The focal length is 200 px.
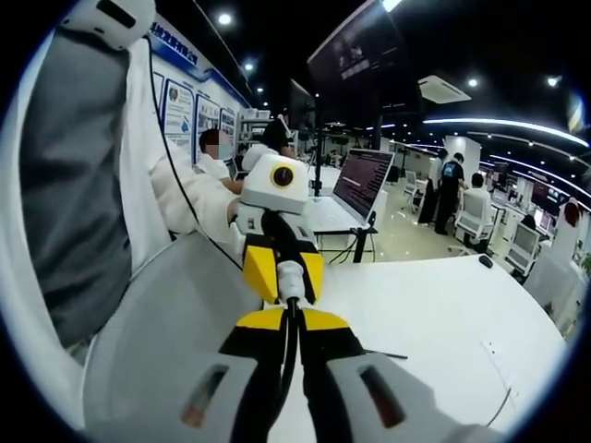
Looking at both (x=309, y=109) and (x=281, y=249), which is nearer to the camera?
(x=281, y=249)

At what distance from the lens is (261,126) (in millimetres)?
4009

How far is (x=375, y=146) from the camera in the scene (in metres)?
0.615

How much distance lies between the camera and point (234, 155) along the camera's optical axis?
12.953 ft

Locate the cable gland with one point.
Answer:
(288,275)

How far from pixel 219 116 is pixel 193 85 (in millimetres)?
952

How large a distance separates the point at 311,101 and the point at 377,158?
105.5 cm

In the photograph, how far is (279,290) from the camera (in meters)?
0.128

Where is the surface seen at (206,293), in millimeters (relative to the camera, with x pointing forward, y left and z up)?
(296, 153, -122)

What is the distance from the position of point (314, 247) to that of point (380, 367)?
13.7 centimetres

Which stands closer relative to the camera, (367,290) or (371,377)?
(371,377)

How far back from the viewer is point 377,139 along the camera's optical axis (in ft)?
1.979

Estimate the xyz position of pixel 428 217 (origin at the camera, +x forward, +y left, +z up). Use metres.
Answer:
(3.146, -2.593, 0.117)

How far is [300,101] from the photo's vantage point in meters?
1.175

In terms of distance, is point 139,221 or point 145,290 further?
point 139,221

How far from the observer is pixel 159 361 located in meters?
0.150

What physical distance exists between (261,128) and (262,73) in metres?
1.321

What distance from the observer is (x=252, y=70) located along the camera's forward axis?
2892 mm
